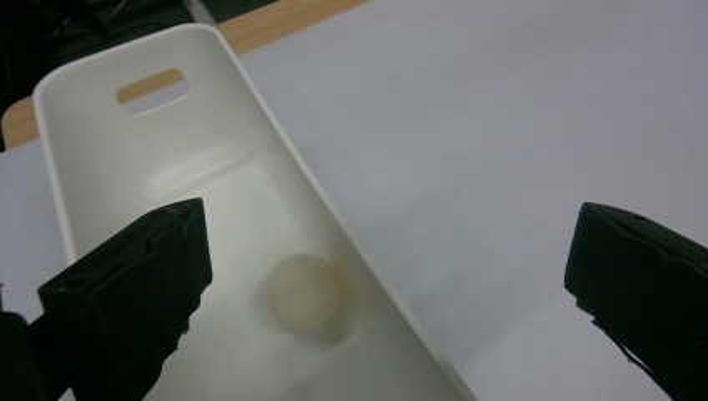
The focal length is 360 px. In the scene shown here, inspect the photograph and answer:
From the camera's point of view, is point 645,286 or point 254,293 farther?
point 254,293

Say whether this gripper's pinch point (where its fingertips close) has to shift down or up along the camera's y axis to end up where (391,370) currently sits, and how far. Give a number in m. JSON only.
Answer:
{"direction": "down", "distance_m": 0.082}

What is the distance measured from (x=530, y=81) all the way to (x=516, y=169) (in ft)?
0.322

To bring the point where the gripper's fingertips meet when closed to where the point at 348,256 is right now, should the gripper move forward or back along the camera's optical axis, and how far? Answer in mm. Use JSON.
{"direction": "forward", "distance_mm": 39}

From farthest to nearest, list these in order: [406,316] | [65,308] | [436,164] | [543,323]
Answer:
1. [436,164]
2. [543,323]
3. [406,316]
4. [65,308]

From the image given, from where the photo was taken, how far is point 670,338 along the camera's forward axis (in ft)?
0.209

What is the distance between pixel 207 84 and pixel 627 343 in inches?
9.61

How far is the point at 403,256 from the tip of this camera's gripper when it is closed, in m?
0.118

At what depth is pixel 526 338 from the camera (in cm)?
19.8

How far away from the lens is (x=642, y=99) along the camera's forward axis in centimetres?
28.8

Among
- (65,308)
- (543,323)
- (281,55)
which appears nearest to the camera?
(65,308)

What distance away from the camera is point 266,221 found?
243 millimetres

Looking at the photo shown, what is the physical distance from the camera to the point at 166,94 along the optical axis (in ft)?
1.036

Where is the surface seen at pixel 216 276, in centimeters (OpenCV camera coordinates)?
(-8.6, 4.7, 22.4)

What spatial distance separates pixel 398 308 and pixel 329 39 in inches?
11.88

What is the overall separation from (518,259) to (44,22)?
185.9 cm

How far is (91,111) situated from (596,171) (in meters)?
0.329

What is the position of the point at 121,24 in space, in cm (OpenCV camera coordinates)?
(-99.5, -75.4, 153.3)

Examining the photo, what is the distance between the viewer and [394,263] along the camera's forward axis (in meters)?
0.224

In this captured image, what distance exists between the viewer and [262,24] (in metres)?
0.403

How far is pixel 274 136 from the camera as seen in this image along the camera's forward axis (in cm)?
17.7

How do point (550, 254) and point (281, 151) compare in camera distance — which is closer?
point (281, 151)

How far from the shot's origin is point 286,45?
34.7 centimetres

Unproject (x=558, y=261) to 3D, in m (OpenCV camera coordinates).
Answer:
(0.125, 0.037, 0.220)

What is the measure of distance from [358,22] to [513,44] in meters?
0.150

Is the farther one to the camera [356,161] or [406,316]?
[356,161]

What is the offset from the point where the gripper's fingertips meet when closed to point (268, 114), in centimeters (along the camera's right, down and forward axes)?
(-4.9, -4.7, 5.3)
